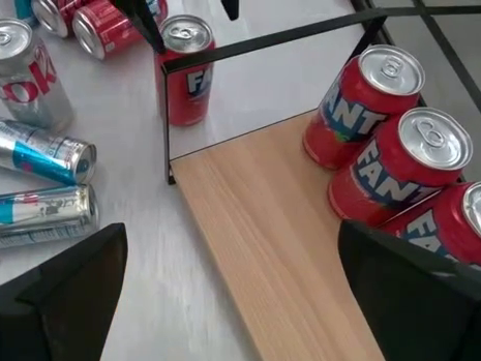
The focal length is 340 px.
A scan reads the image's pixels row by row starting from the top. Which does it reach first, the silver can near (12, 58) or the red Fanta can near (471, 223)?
the silver can
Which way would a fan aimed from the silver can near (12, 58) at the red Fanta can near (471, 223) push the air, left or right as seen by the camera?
right
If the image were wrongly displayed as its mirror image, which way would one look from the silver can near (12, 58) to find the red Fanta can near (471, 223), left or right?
left
